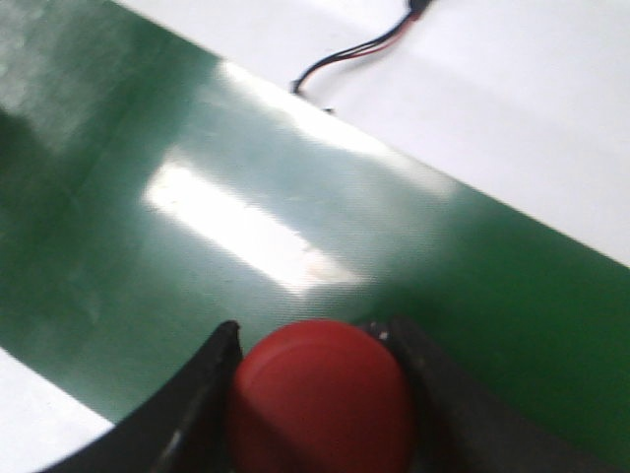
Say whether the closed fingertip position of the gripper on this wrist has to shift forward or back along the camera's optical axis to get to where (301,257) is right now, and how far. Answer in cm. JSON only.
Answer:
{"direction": "forward", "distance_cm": 7.5}

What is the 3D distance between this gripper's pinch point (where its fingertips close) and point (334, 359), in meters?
0.03

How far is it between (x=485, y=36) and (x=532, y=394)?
7.66 inches

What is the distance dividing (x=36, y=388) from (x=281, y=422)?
242 mm

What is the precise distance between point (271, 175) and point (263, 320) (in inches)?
2.29

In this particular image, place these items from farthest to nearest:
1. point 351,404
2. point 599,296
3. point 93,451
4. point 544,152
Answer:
point 544,152
point 599,296
point 351,404
point 93,451

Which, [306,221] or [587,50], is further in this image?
[587,50]

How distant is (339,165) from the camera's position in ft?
0.64

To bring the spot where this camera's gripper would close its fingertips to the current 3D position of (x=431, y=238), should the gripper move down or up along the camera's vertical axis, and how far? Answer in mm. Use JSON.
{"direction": "up", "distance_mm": 27}

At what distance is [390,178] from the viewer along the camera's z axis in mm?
192

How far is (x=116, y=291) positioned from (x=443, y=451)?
16.0 centimetres

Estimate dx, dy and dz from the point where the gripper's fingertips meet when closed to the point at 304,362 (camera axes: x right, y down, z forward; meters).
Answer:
(-0.004, -0.006, -0.026)

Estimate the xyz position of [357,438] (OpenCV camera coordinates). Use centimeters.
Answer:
(0.8, 3.7, 8.5)

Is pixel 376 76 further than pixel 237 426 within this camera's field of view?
Yes

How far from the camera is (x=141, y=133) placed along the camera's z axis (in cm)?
20.7

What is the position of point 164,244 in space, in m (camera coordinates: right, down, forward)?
(-0.060, 0.008, 0.199)

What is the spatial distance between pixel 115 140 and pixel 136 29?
0.165 feet

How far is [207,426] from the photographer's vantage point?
0.08 metres

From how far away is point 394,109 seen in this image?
10.75 inches

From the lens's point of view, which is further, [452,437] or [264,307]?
[264,307]

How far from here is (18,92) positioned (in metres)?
0.22

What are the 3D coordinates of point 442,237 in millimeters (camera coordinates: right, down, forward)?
(50, 5, 187)

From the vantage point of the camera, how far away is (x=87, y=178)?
20.7 centimetres

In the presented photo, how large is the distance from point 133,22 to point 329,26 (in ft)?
0.38

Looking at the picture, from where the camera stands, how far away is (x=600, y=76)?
0.872 ft

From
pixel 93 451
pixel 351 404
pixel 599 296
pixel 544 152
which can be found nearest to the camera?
pixel 93 451

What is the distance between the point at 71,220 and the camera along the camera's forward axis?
0.20m
